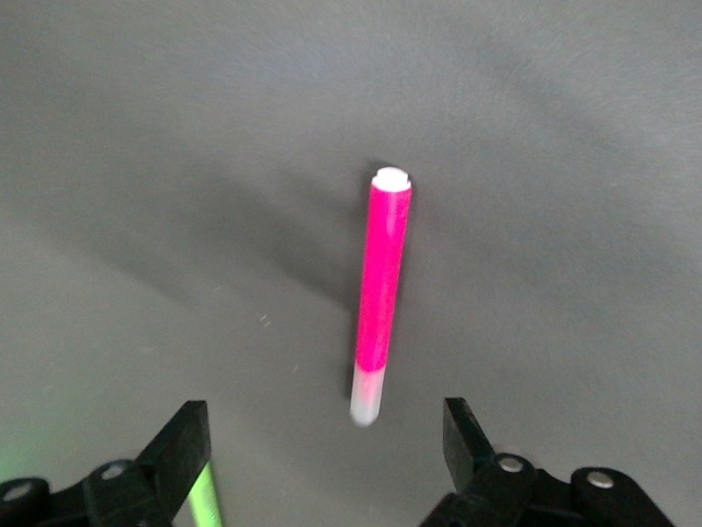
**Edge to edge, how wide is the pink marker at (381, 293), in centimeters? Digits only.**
1.6

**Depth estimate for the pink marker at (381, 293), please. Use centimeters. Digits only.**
18.7

